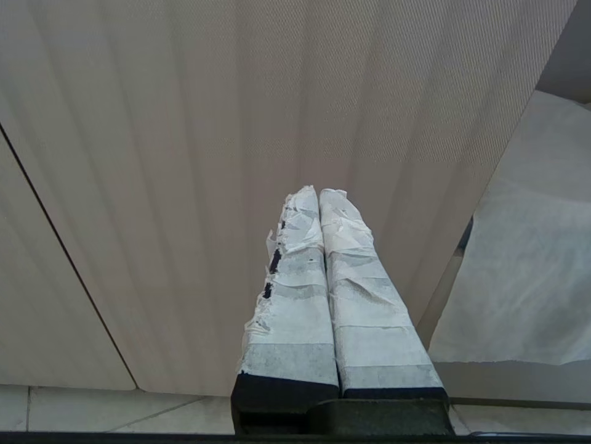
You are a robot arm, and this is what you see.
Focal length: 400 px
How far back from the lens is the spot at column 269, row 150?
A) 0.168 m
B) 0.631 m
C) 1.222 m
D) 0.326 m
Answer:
D
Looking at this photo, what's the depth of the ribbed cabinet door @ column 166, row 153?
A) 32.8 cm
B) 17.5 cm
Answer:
A
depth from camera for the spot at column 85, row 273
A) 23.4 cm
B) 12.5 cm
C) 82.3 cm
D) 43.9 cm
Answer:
D
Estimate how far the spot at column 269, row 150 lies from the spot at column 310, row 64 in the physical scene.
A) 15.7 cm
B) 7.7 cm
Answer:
B
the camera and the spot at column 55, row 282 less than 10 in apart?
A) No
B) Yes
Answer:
A
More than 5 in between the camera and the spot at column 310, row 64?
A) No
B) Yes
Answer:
B
